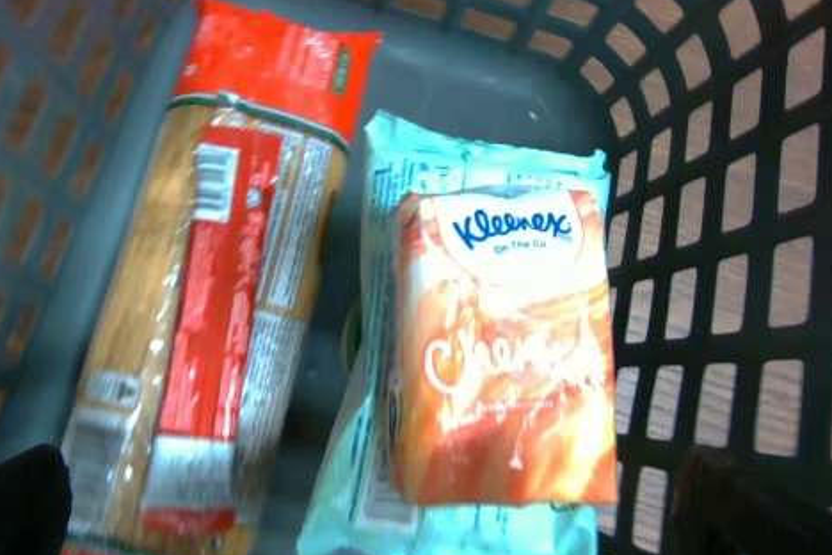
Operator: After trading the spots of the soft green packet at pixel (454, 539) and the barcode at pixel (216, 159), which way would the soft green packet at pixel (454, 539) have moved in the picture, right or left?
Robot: left
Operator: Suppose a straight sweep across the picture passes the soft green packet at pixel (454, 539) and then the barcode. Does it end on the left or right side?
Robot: left
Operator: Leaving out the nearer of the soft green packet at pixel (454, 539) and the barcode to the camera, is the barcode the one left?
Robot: yes
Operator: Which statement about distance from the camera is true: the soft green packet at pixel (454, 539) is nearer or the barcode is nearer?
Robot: the soft green packet is nearer
